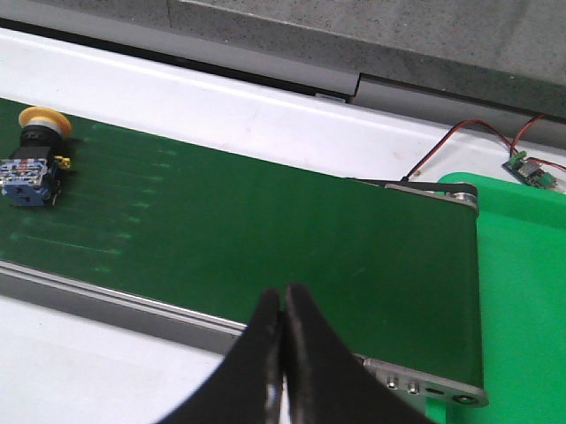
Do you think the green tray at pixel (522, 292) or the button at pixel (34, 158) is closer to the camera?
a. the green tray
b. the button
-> b
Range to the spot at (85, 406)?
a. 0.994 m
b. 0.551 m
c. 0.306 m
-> c
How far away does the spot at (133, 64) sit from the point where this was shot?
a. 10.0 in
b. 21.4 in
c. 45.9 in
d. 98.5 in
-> b
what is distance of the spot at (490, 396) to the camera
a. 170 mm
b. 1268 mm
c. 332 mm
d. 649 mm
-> c
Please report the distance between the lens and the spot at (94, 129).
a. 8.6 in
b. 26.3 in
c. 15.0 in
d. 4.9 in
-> c
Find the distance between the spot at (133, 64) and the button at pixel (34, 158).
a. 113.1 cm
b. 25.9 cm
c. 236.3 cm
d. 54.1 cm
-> b
